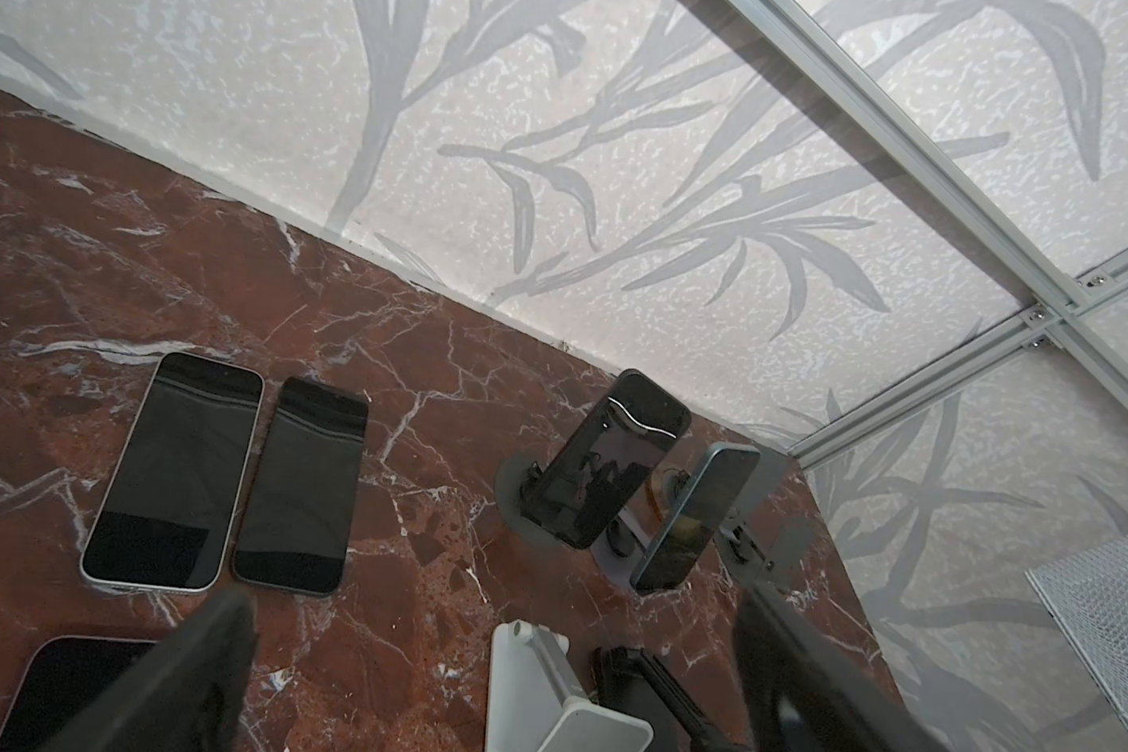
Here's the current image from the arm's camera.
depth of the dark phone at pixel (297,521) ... 36.8cm
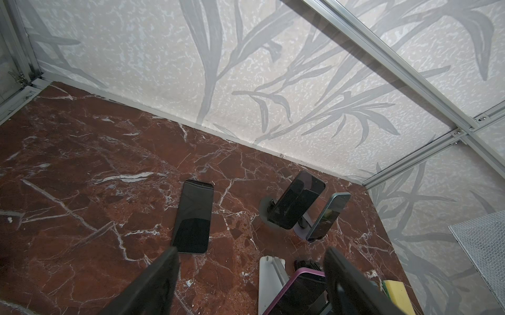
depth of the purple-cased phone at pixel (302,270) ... 27.6cm
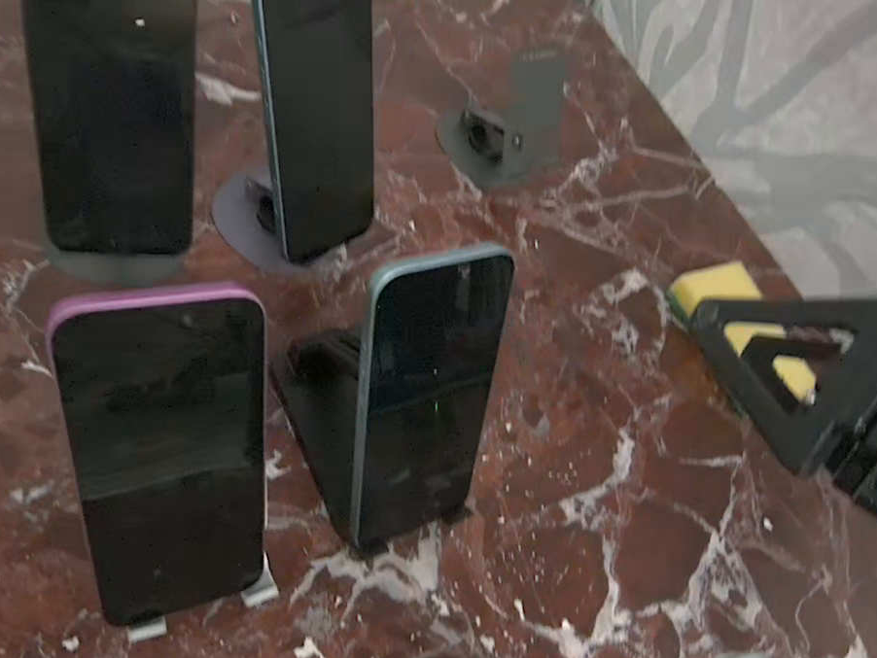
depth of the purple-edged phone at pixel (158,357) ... 22.4cm
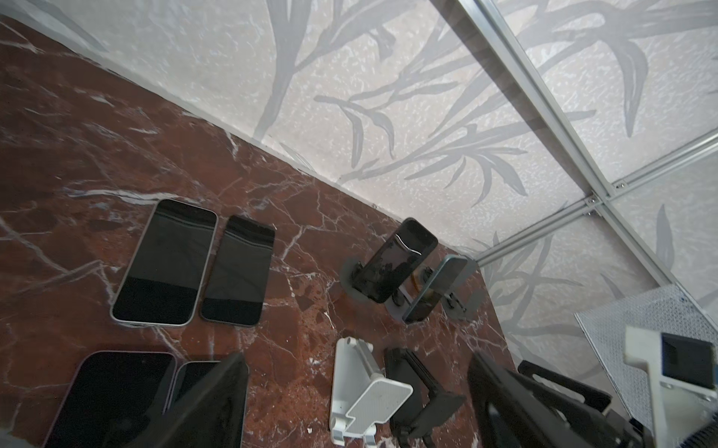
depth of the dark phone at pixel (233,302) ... 32.0cm
